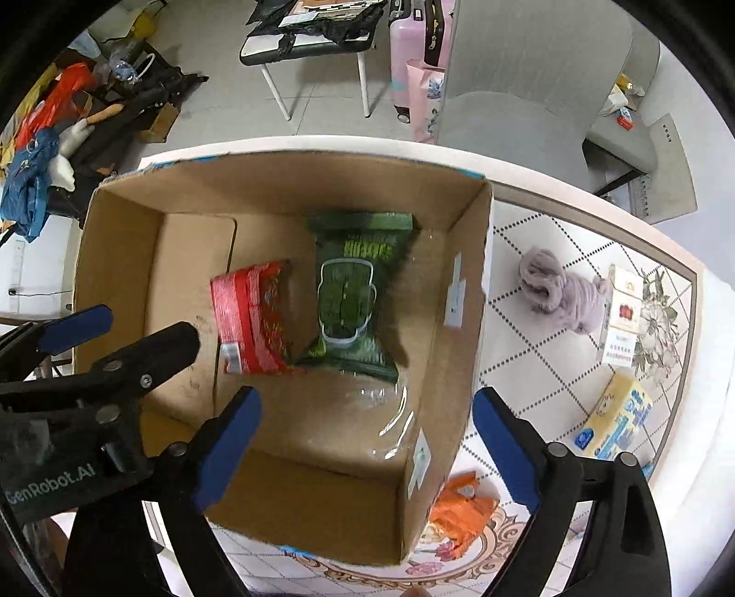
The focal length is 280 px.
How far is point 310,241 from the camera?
0.247 metres

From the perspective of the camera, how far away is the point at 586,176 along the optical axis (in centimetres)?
49.5

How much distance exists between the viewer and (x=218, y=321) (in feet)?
0.749

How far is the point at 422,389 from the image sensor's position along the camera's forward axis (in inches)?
9.08

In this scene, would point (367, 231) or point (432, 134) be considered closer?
point (367, 231)

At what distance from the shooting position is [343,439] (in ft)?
0.788

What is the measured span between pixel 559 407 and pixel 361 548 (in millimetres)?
229

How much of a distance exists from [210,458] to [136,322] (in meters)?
0.288

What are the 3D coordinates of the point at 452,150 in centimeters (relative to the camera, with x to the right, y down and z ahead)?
(8.2, -14.4, 24.0)

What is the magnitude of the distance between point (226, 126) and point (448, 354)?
4.644 feet

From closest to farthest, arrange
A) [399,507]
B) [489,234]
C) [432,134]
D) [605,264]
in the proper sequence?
[489,234] < [399,507] < [605,264] < [432,134]

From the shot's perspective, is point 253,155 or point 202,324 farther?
point 202,324

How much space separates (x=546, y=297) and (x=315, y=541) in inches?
9.87

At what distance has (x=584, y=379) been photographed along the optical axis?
0.225 metres

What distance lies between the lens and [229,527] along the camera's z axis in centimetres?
13.3

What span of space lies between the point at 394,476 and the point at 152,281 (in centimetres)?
33.9

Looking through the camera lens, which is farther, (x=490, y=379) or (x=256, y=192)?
(x=490, y=379)

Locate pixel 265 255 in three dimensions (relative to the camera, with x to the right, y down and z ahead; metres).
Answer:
(-0.094, -0.040, 0.251)

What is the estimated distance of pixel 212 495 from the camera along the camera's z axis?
6.1cm

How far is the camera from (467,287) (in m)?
0.156

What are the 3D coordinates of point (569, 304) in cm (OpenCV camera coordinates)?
(16.2, 0.3, 18.6)

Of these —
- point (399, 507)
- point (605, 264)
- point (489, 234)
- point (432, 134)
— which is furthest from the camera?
point (432, 134)

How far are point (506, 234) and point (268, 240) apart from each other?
0.220 m
